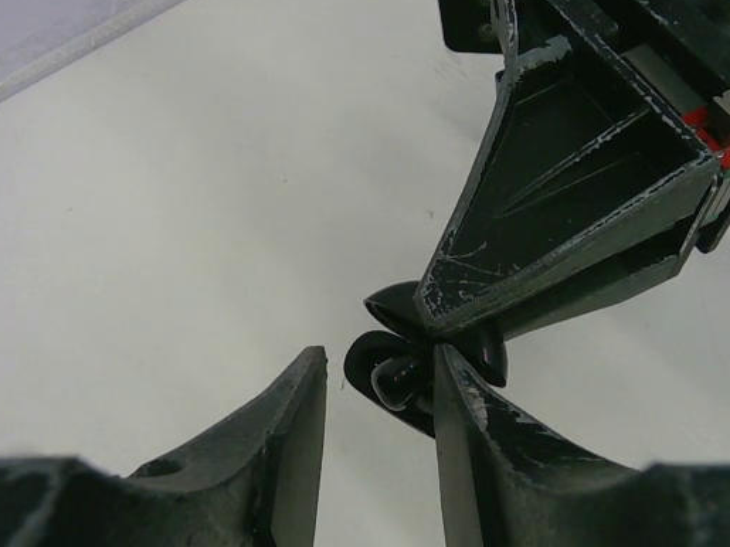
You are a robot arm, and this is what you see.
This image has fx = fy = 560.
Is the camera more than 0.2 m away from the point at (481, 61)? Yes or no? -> yes
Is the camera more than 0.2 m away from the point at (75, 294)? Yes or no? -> yes
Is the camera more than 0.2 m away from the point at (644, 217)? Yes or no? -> no
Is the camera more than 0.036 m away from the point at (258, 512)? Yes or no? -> yes
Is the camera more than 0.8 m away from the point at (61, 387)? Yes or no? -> no
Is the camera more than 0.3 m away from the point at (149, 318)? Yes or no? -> yes
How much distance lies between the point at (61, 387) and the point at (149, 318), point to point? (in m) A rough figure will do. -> That's roughly 0.06 m.
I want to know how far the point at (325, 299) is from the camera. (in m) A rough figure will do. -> Looks like 0.34 m.
